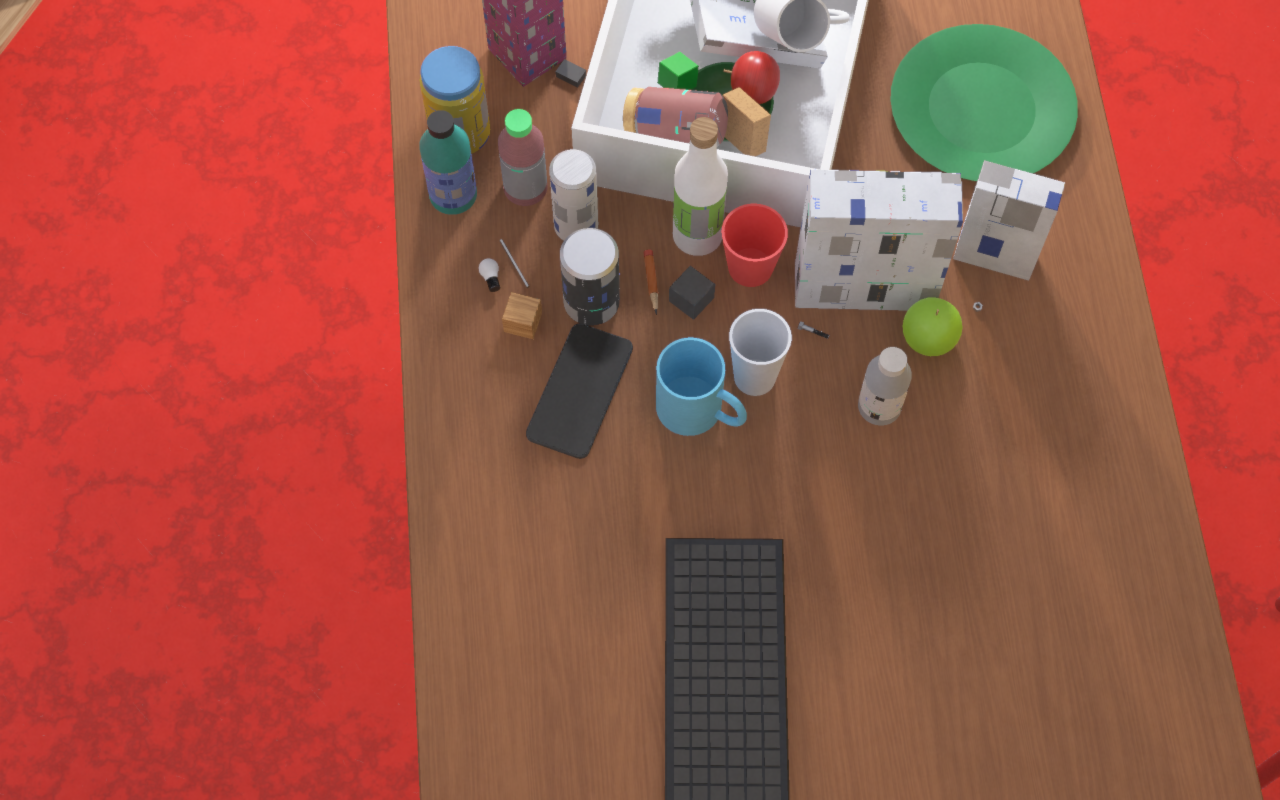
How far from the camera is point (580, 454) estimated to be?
207.7 centimetres

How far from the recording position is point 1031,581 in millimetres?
2024

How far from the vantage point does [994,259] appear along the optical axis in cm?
215.9

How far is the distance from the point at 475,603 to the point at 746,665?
304 millimetres

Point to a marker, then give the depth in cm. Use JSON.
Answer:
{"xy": [651, 277], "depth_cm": 216.6}

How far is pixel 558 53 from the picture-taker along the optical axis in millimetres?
2282

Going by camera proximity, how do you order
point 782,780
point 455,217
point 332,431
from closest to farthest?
point 782,780, point 455,217, point 332,431

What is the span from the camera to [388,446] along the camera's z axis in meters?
3.078

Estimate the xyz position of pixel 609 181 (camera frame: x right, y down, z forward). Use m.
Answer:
(-0.037, -0.263, 2.213)

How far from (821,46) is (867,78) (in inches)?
2.96

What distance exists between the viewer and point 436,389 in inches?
83.42

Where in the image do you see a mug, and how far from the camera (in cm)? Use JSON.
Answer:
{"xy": [796, 22], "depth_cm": 223.8}

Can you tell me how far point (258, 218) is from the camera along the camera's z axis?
3257mm

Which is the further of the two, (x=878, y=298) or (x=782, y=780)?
(x=878, y=298)

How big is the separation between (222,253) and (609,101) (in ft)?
3.884

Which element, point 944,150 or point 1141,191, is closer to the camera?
point 944,150

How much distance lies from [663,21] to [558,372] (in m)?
0.507

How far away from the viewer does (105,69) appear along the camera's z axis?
338.5 centimetres

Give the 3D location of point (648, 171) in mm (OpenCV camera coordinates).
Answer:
(10, -270, 2171)
